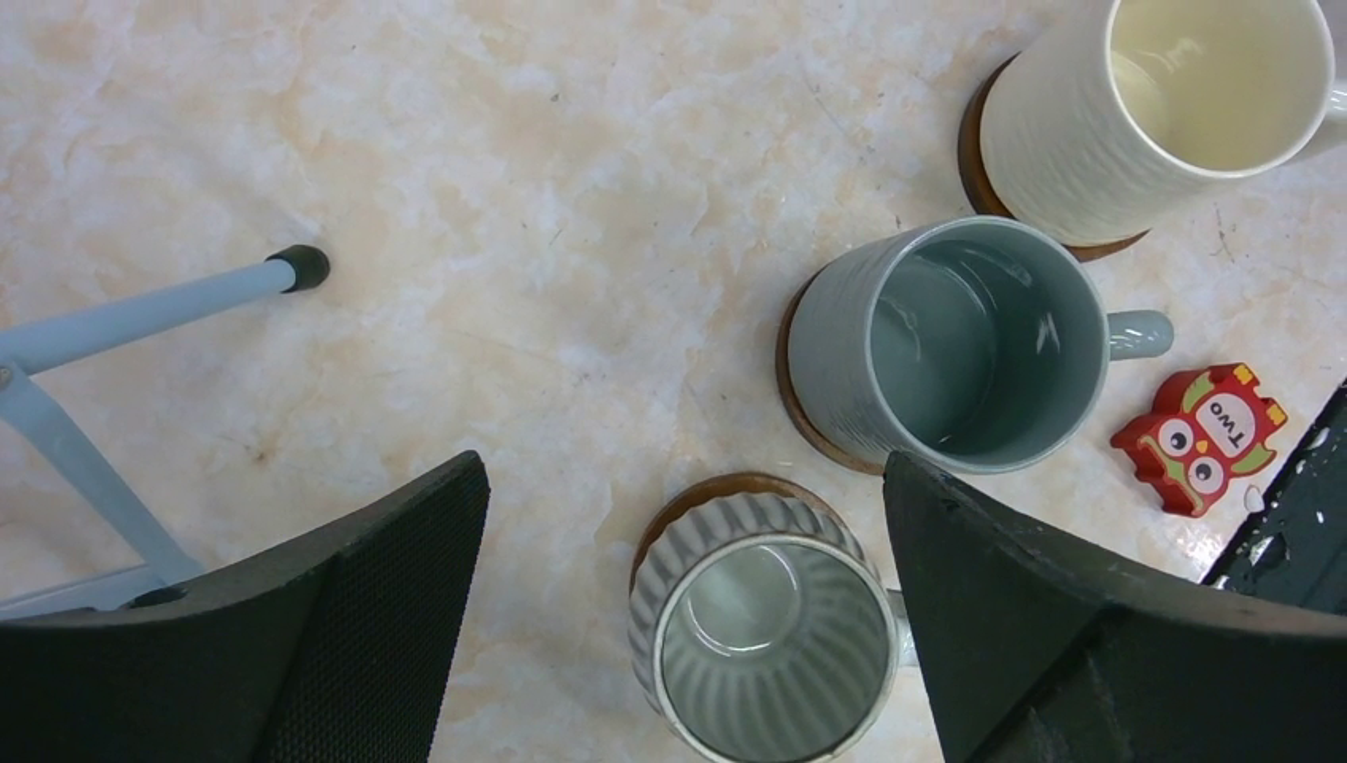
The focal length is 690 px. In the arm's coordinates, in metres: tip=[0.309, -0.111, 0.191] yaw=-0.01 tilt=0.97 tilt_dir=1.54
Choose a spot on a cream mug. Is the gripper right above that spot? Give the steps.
Cream mug: at (1166, 94)
Spot straight below the gripper: (675, 459)
Error right in the picture ≈ 0.224 m
Error up in the picture ≈ 0.166 m
Picture right, in the arm's axes = (cos(yaw), sin(yaw)) = (cos(-0.01), sin(-0.01)) = (1.000, -0.010)
Picture up, in the arm's axes = (-sin(yaw), cos(yaw)) = (0.010, 1.000)
Move = error right × picture right + error up × picture up = 0.224 × (1.000, -0.010) + 0.166 × (0.010, 1.000) = (0.226, 0.164) m
Goal = tip + move = (0.309, -0.111) + (0.226, 0.164) = (0.535, 0.053) m
Length of the move = √(0.226² + 0.164²) = 0.279 m
Lined up (within 0.02 m)? 0.279 ≥ 0.02, so no
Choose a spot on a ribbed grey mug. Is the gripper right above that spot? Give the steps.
Ribbed grey mug: at (957, 340)
Spot straight below the gripper: (675, 459)
Error right in the picture ≈ 0.131 m
Error up in the picture ≈ 0.055 m
Picture right, in the arm's axes = (cos(yaw), sin(yaw)) = (cos(-0.01), sin(-0.01)) = (1.000, -0.010)
Picture up, in the arm's axes = (-sin(yaw), cos(yaw)) = (0.010, 1.000)
Move = error right × picture right + error up × picture up = 0.131 × (1.000, -0.010) + 0.055 × (0.010, 1.000) = (0.132, 0.054) m
Goal = tip + move = (0.309, -0.111) + (0.132, 0.054) = (0.441, -0.057) m
Length of the move = √(0.132² + 0.054²) = 0.143 m
Lined up (within 0.02 m)? 0.143 ≥ 0.02, so no
